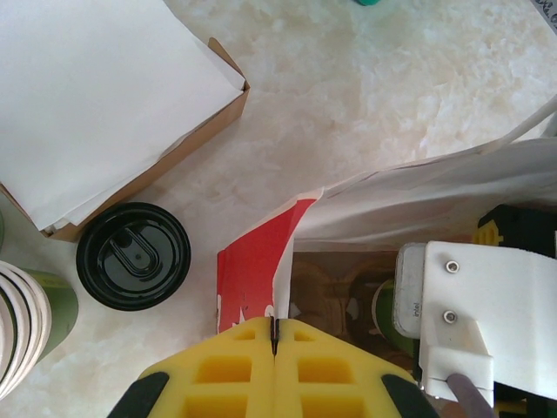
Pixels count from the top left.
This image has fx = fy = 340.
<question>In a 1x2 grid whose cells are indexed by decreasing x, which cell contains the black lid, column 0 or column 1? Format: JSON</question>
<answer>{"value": "column 1"}</answer>
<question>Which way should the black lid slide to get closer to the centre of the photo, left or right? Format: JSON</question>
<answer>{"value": "right"}</answer>
